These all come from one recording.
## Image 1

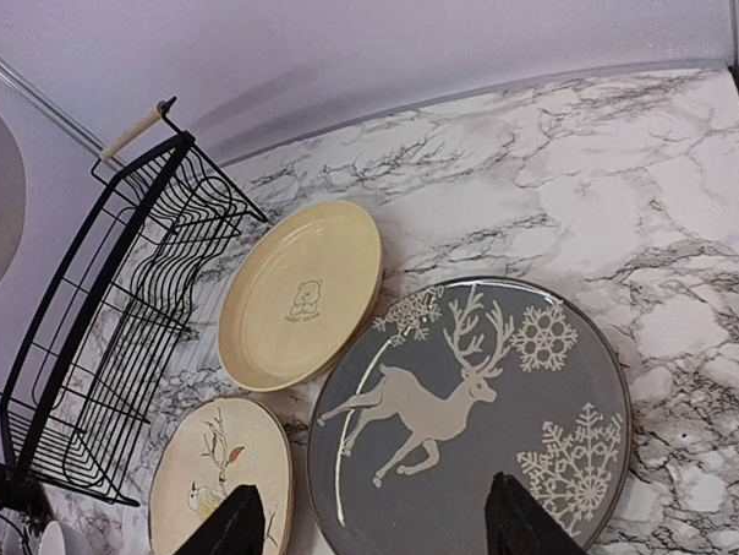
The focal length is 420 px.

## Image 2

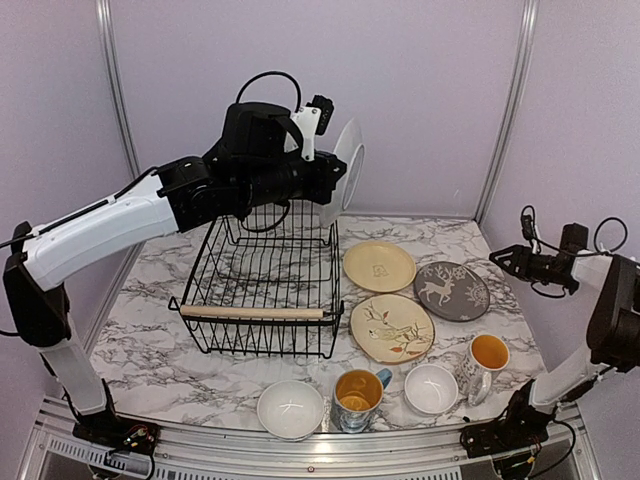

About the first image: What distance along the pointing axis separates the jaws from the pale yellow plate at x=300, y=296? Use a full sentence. Counting only the direction the gripper points, the pale yellow plate at x=300, y=296 is ahead of the jaw tips by 299 mm.
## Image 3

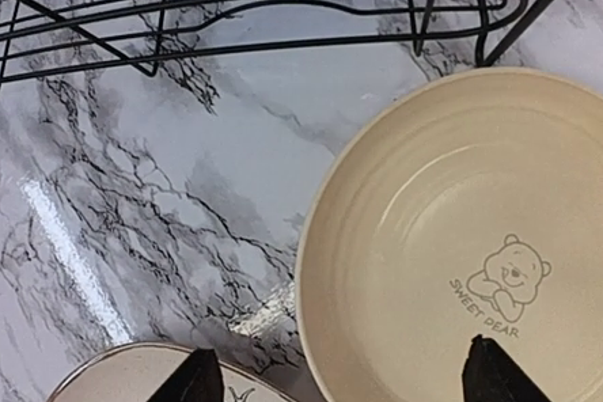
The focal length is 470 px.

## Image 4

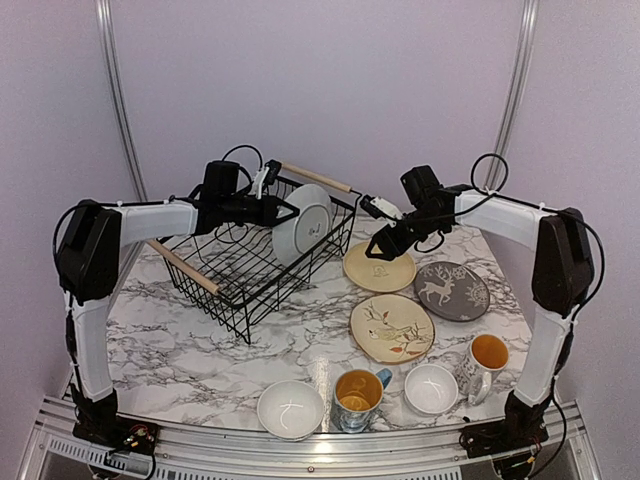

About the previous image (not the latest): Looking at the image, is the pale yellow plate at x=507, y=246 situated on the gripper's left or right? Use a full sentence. To reach the pale yellow plate at x=507, y=246, the hand has to go right.
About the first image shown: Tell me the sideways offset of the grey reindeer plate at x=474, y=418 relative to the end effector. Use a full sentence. For the fingers to line up with the grey reindeer plate at x=474, y=418, the hand should shift 65 mm right.
